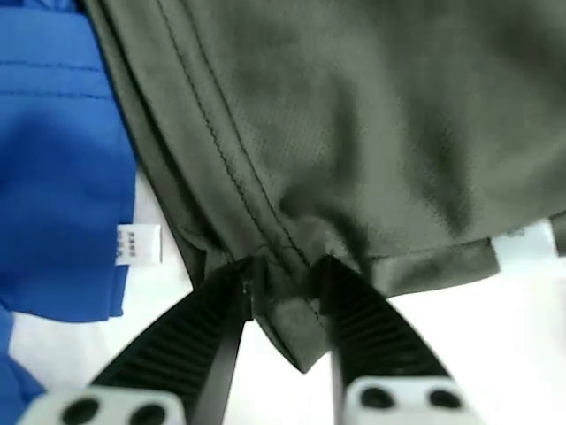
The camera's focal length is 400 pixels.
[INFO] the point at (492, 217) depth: 0.122 meters
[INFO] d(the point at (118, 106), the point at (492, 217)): 0.112 meters
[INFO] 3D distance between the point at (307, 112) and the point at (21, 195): 0.082 meters
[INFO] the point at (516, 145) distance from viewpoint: 0.116 meters
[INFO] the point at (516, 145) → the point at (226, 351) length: 0.099 meters
